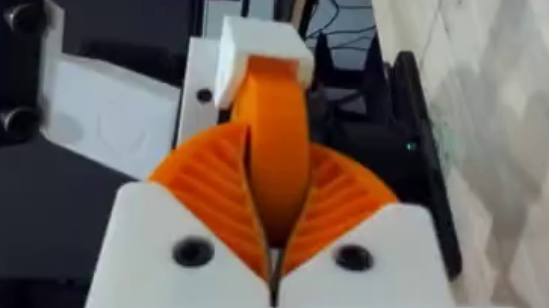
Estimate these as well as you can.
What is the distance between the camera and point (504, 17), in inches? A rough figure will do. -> ~13 inches
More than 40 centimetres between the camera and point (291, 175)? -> no
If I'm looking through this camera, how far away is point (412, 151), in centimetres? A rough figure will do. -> ~42 centimetres
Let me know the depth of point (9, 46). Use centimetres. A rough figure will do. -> ~31 centimetres
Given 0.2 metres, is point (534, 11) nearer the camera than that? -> no
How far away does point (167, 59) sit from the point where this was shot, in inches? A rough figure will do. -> ~15 inches
